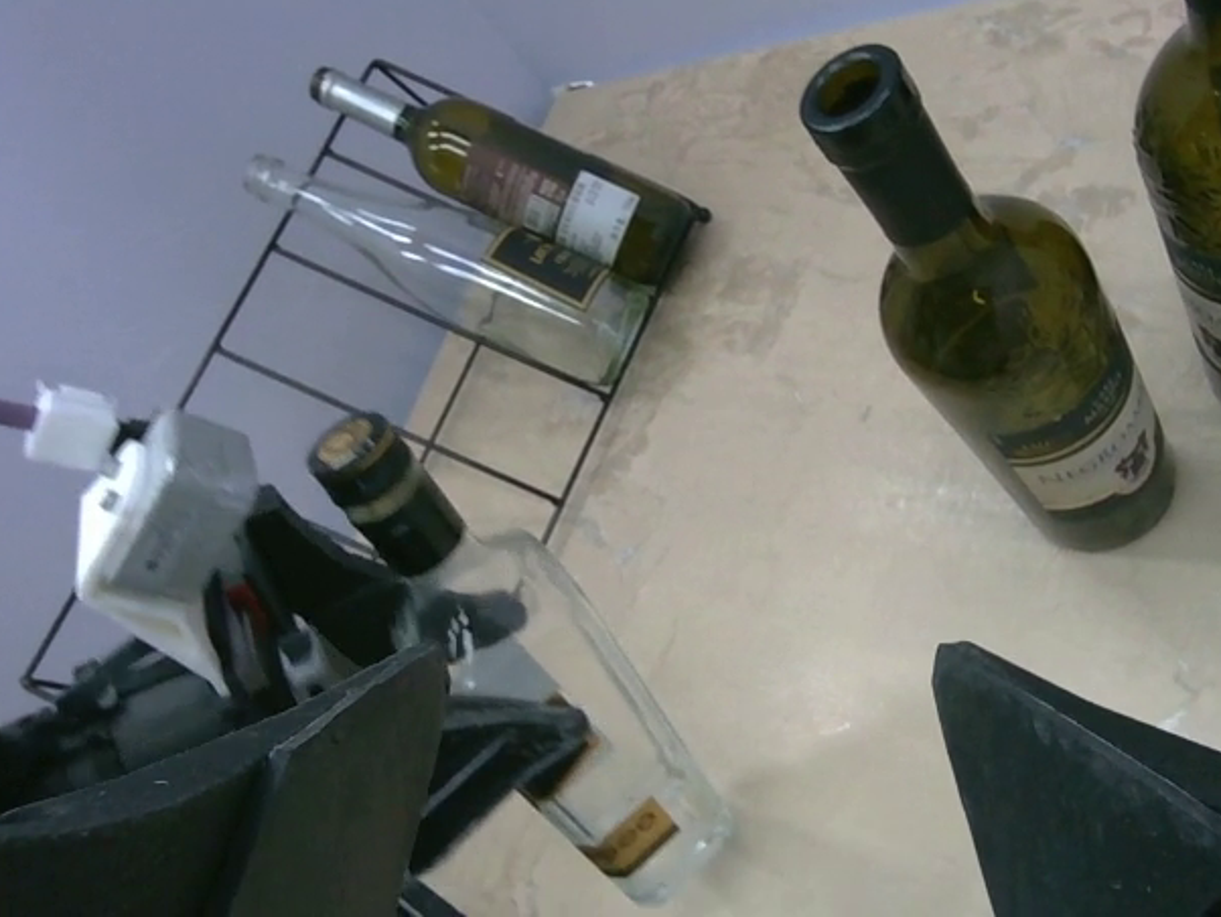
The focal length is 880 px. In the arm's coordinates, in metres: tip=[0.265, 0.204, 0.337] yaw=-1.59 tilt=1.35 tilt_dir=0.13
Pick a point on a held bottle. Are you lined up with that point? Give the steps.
Held bottle: pixel (609, 723)
Going straight down, the gripper lands at: (1127, 857)
Gap right in the image ≈ -0.146 m
Gap up in the image ≈ 0.045 m
Image right, in the arm's axes = (cos(yaw), sin(yaw)) = (cos(-1.59), sin(-1.59)) = (-0.019, -1.000)
Image up, in the arm's axes = (-sin(yaw), cos(yaw)) = (1.000, -0.019)
Move = gap right × image right + gap up × image up = -0.146 × (-0.019, -1.000) + 0.045 × (1.000, -0.019) = (0.048, 0.145) m
Goal = tip + move = (0.265, 0.204) + (0.048, 0.145) = (0.313, 0.349) m
Distance to move = √(0.048² + 0.145²) = 0.153 m
Lined up (within 0.02 m)? 0.153 ≥ 0.02, so no
